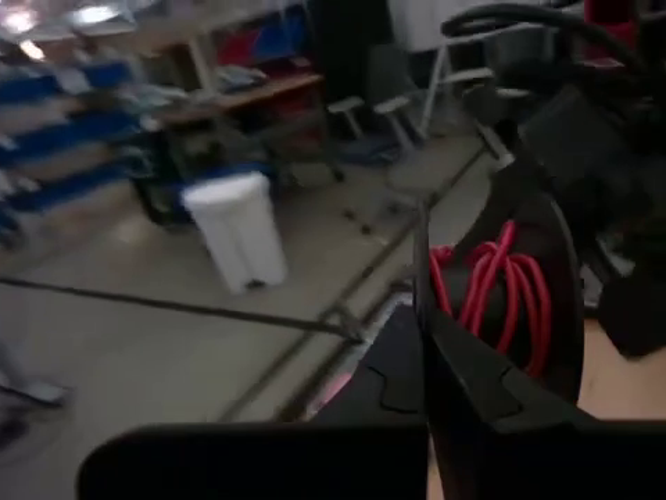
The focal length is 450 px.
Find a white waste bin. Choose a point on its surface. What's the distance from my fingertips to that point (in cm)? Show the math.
Where the fingertips would meet: at (428, 332), depth: about 11.0 cm
White waste bin: at (228, 206), depth: about 236.3 cm
Forward = object depth - fingertip depth = 236.3 - 11.0 = 225.3 cm
Right of the fingertips: about -84.8 cm
Down from the fingertips: about -27.0 cm
Straight-line distance = sqrt(forward^2 + right^2 + down^2) = sqrt(225.3^2 + (-84.8)^2 + (-27.0)^2) = 242.2 cm
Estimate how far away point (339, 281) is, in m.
2.541
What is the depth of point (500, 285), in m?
0.135
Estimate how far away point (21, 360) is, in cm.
248.2
